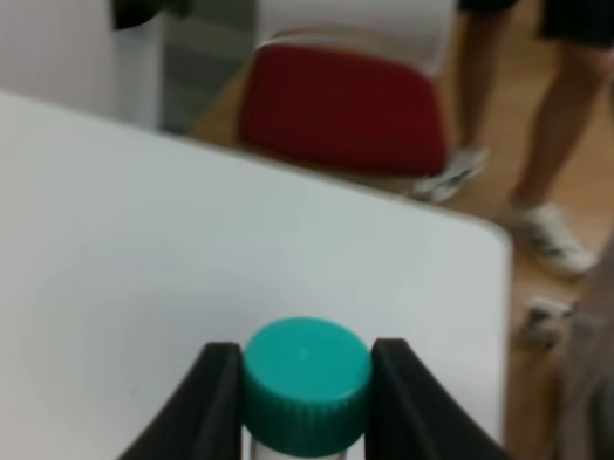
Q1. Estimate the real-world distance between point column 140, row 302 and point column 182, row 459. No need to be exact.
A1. The straight-line distance between point column 140, row 302 and point column 182, row 459 is 470 mm.

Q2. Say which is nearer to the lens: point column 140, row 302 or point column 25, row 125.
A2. Between point column 25, row 125 and point column 140, row 302, the nearer to the camera turns out to be point column 140, row 302.

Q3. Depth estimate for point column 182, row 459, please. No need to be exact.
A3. The distance from the camera to point column 182, row 459 is 85 mm.

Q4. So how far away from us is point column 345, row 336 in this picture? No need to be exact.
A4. Seen from the camera, point column 345, row 336 lies at a depth of 119 mm.

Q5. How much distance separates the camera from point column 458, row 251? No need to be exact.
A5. In camera coordinates, point column 458, row 251 has a depth of 642 mm.

